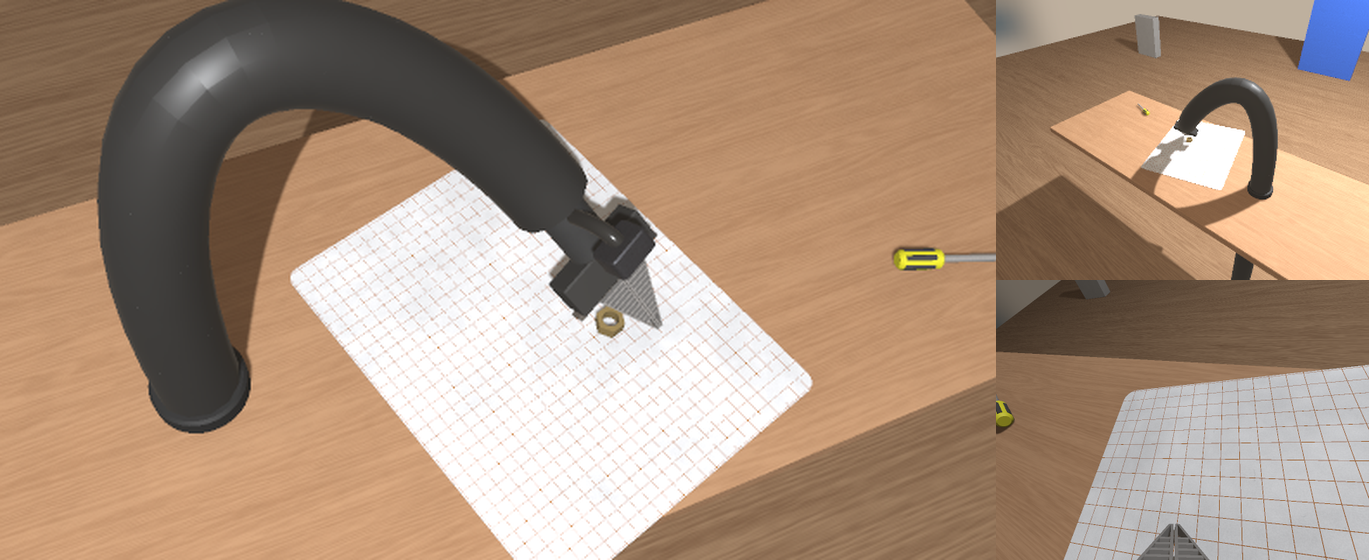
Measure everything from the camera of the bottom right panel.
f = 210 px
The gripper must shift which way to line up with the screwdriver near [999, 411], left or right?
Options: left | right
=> left
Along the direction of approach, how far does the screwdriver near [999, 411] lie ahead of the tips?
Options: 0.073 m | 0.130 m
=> 0.130 m
